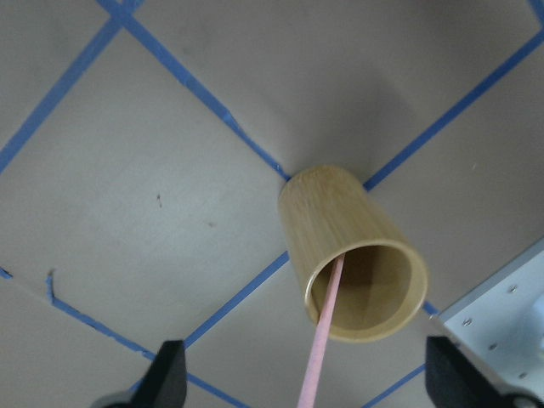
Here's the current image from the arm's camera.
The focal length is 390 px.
gripper line-up move for the pink chopstick at (308, 391) - 5 mm right, 38 mm down
tool tip to the pink chopstick at (308, 391) along axis - 33 mm
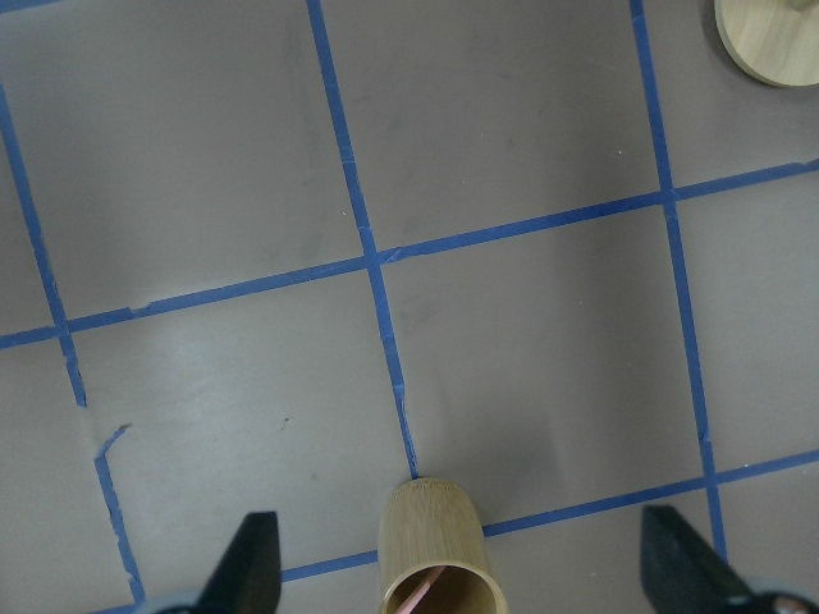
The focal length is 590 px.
gripper line-up move for the pink chopstick at (422, 589) - 6 mm left, 161 mm down
tool tip to the pink chopstick at (422, 589) along axis - 239 mm
